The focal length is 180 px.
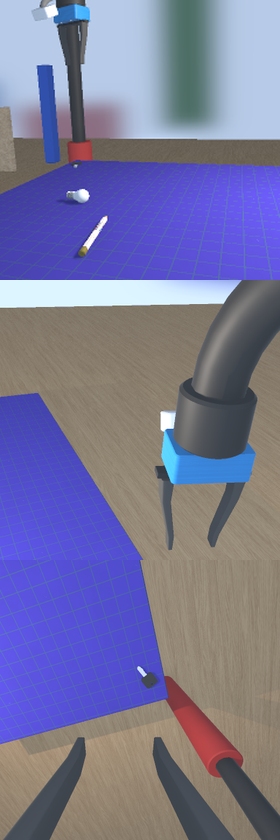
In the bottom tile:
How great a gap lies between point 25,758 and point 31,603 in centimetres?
116.5

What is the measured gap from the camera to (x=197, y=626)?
94.3 cm

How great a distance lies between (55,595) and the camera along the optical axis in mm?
304

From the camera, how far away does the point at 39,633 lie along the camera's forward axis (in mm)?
324

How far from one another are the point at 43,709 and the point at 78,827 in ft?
5.065

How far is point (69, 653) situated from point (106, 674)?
8.3 centimetres

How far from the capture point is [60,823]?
143.8cm

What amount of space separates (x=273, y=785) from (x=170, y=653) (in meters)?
1.322

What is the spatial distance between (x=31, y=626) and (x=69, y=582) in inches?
4.09

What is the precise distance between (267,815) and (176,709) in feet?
1.388

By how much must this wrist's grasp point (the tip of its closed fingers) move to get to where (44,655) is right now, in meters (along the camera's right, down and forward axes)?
(-0.173, -0.116, 0.224)

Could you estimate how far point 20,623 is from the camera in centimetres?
31.3

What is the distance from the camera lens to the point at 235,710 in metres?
1.168

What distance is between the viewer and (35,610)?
0.308 metres

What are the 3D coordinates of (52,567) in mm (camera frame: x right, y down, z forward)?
(-144, -217, 288)

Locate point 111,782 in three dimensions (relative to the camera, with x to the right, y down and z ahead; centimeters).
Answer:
(-21.2, 59.8, 131.0)

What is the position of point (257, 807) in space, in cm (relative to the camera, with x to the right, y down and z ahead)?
(20.8, 19.2, 34.7)

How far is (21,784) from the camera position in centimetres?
123.5

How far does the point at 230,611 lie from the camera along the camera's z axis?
0.933 m
